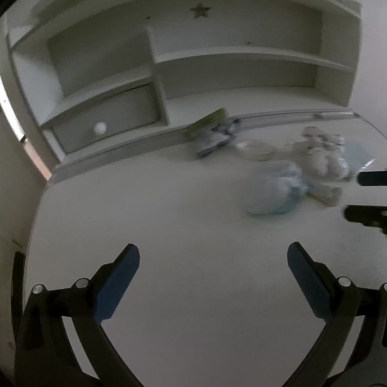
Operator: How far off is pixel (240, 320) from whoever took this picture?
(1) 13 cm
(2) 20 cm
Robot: 1
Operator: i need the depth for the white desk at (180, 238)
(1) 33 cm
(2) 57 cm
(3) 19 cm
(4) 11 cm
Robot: 3
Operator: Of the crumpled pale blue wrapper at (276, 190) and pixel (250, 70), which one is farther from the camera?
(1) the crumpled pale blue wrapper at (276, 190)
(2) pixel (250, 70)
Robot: 2
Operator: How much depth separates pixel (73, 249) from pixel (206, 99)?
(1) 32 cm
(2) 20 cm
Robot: 2
